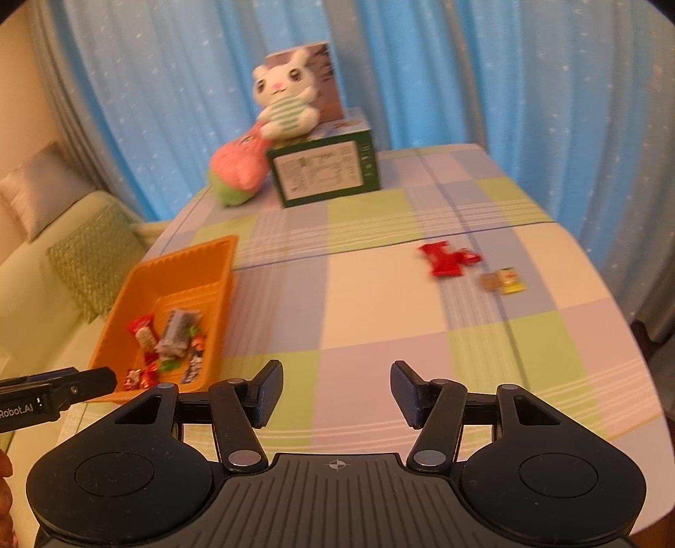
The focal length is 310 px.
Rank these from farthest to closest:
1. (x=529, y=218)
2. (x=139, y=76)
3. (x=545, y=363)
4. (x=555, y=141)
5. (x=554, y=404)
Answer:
(x=139, y=76) > (x=555, y=141) > (x=529, y=218) > (x=545, y=363) > (x=554, y=404)

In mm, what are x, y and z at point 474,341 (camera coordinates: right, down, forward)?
(152, 54, 321)

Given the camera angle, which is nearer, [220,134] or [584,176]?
[584,176]

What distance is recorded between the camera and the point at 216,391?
88 mm

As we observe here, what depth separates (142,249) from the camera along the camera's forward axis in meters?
1.224

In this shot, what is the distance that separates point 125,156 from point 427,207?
1347 millimetres

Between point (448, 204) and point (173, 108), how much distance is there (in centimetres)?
102.6

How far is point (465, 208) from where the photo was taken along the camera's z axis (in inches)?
19.53

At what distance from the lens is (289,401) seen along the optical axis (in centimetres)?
32.0

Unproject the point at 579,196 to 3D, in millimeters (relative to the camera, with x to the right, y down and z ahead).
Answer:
(756, -298, 734)

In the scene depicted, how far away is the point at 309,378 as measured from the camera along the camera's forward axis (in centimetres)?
33.4

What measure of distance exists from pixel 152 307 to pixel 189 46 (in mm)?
833

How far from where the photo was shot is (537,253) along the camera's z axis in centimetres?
38.7

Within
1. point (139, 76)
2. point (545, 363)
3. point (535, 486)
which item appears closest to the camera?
point (535, 486)

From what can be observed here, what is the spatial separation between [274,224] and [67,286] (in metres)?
1.095

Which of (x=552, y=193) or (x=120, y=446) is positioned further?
(x=552, y=193)

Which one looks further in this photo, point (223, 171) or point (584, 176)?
point (584, 176)

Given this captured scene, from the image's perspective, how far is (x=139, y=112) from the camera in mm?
951

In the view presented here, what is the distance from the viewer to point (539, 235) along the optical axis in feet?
1.348

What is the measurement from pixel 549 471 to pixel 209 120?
114.9 centimetres

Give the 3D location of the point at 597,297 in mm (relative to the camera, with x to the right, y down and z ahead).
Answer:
(340, 7, 308)

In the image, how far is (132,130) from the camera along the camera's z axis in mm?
1018

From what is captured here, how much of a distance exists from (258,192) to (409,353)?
55.3cm
